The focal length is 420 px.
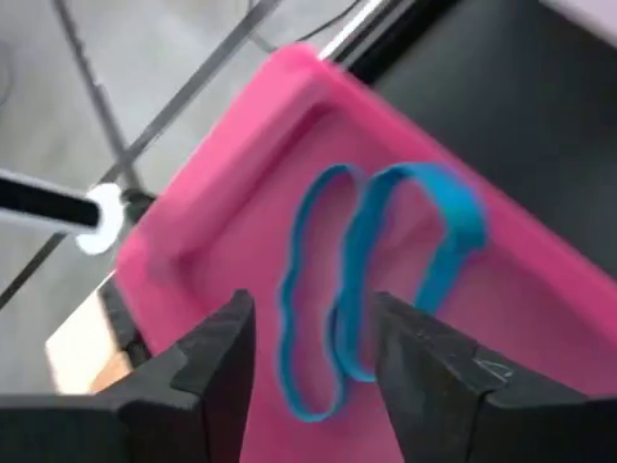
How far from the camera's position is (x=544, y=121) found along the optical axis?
9.09 inches

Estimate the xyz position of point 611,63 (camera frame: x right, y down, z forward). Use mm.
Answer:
(153, -85, 223)

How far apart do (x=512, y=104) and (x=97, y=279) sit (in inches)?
66.77

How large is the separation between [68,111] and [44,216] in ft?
2.964

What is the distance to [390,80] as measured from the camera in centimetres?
27.6

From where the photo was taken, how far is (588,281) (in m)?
0.185

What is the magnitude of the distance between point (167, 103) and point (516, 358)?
1.672 meters

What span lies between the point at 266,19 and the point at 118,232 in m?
0.968

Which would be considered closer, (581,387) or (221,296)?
(581,387)

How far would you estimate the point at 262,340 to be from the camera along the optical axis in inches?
10.84

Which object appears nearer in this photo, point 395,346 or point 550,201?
point 395,346

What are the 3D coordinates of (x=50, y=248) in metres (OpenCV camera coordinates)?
(-1.170, 0.079, 1.790)

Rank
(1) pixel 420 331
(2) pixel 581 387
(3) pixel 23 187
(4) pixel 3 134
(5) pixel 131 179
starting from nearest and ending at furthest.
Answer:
(1) pixel 420 331, (2) pixel 581 387, (3) pixel 23 187, (5) pixel 131 179, (4) pixel 3 134

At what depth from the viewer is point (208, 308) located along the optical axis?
0.296 m

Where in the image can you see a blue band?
(356,264)

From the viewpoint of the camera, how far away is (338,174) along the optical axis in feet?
0.902

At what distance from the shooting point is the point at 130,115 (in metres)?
1.728

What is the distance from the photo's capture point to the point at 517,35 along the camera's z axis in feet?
0.806
